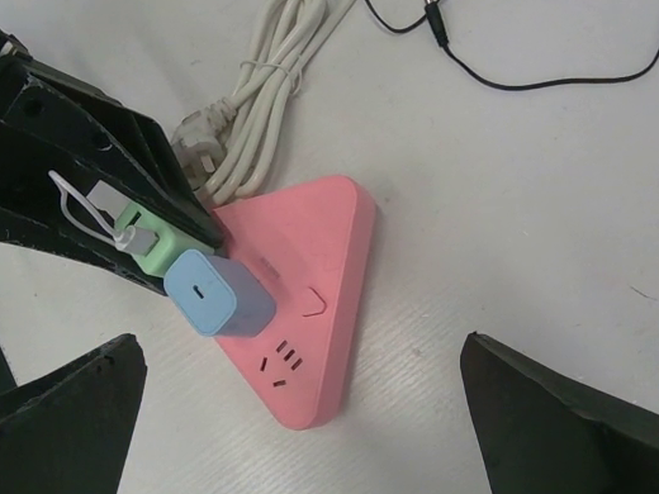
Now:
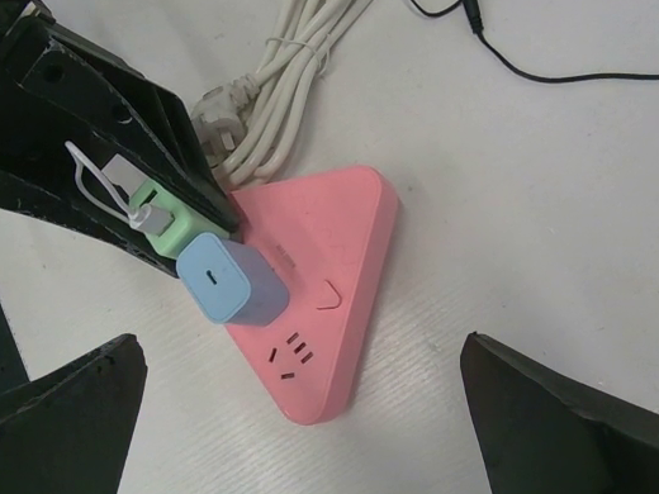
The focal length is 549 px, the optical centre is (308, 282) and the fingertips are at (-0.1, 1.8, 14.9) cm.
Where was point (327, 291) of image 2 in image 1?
[312, 298]
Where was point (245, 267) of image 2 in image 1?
[230, 280]
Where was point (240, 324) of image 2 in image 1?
[229, 336]
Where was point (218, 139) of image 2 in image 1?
[198, 162]
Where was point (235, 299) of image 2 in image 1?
[222, 311]
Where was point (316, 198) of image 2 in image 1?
[296, 209]
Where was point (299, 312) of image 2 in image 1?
[286, 320]
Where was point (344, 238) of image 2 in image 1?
[325, 246]
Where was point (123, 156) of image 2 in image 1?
[106, 182]
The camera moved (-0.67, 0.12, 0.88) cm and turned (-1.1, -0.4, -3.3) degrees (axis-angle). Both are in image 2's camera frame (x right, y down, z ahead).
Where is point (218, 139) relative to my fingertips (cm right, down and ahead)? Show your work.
Match in image 1: (198, 162)
Lens distortion: small
Corrected for the turn = (198, 162) rotated by (1.1, 0.4, 3.3) degrees = (209, 145)
Disparity in x = 209 − 218 = -9 px, too small to triangulate
Depth by eye ≈ 32.6 cm
Right of the camera = (x − centre x) × depth ÷ focal length = (218 − 308) × 32.6 ÷ 549 = -5.3 cm
Down from the camera = (y − centre y) × depth ÷ focal length = (139 − 282) × 32.6 ÷ 549 = -8.5 cm
Offset = (right, down, depth) − fingertips = (-5.3, -8.5, 32.6) − (-0.1, 1.8, 14.9) = (-5.2, -10.3, 17.7) cm
Between the fingers? no
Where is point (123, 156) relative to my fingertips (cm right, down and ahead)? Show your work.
Match in image 1: (106, 182)
Lens distortion: small
Corrected for the turn = (106, 182) rotated by (1.1, 0.4, 3.3) degrees = (116, 160)
Disparity in x = 116 − 123 = -7 px, too small to triangulate
Depth by eye ≈ 25.3 cm
Right of the camera = (x − centre x) × depth ÷ focal length = (123 − 308) × 25.3 ÷ 549 = -8.5 cm
Down from the camera = (y − centre y) × depth ÷ focal length = (156 − 282) × 25.3 ÷ 549 = -5.8 cm
Offset = (right, down, depth) − fingertips = (-8.5, -5.8, 25.3) − (-0.1, 1.8, 14.9) = (-8.4, -7.6, 10.4) cm
Between the fingers? no
